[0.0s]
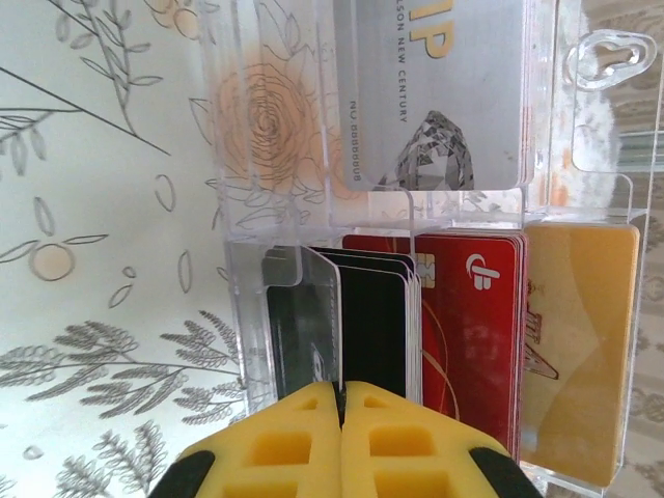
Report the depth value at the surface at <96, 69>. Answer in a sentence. The depth is 10.2 cm.
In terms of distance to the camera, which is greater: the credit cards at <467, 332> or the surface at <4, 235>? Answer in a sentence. That would be the credit cards at <467, 332>.
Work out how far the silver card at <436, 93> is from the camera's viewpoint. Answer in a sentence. The camera is 11.2 cm from the silver card at <436, 93>.
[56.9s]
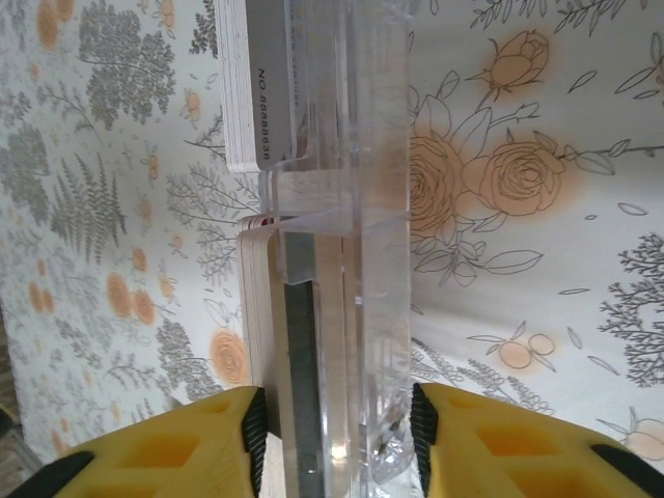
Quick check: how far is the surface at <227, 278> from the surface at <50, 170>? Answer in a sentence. They're about 26.9 cm apart.
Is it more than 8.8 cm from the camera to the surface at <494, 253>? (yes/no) Yes.
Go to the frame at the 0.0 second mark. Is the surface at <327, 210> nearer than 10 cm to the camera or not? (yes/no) No.
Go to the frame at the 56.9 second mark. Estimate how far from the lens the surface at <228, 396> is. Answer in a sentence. That's 8.3 cm.
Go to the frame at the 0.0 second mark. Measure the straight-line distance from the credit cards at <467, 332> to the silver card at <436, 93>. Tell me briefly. roughly 6.9 cm
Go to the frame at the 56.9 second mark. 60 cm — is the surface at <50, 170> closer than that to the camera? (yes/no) Yes.
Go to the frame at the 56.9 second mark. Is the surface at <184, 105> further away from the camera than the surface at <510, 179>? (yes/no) Yes.
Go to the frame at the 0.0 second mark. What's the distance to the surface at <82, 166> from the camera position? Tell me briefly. About 10.3 cm.
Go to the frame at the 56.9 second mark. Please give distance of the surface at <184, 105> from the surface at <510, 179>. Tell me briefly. Best guess: 19.8 cm.
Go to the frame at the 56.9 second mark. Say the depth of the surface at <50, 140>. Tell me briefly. Maybe 37.9 cm.
